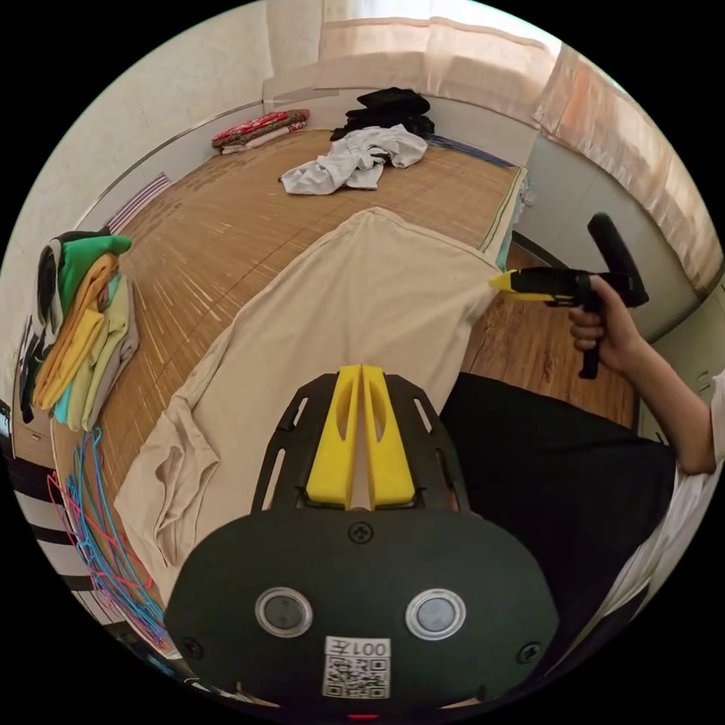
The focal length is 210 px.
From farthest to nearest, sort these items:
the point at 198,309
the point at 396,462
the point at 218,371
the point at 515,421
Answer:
the point at 198,309
the point at 218,371
the point at 515,421
the point at 396,462

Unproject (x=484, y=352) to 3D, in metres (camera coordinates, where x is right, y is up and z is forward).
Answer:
(0.550, 0.074, 0.891)

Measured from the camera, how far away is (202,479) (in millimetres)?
169

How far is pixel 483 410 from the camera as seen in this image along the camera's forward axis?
0.644 ft

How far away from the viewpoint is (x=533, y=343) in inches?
35.84

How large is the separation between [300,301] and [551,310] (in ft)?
4.87

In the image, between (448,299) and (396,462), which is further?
(448,299)

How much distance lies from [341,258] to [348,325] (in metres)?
0.13

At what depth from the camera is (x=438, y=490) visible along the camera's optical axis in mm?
61

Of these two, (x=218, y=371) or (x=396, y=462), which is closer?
(x=396, y=462)

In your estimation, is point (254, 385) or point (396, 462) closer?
point (396, 462)

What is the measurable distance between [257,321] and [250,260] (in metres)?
0.16

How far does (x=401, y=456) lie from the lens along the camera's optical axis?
0.07 meters

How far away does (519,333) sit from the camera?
0.93m

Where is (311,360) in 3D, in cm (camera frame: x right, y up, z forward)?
(-5.7, 0.8, 21.9)

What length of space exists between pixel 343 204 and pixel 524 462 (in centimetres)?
53.1

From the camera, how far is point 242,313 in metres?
0.24

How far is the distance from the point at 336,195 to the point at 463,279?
36.8 centimetres

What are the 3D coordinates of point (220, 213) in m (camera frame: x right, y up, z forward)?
(-0.416, 0.442, 0.422)

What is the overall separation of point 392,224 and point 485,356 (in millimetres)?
772

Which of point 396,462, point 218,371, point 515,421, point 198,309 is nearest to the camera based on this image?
point 396,462

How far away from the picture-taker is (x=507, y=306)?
99.2 cm

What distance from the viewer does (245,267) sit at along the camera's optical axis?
0.31m
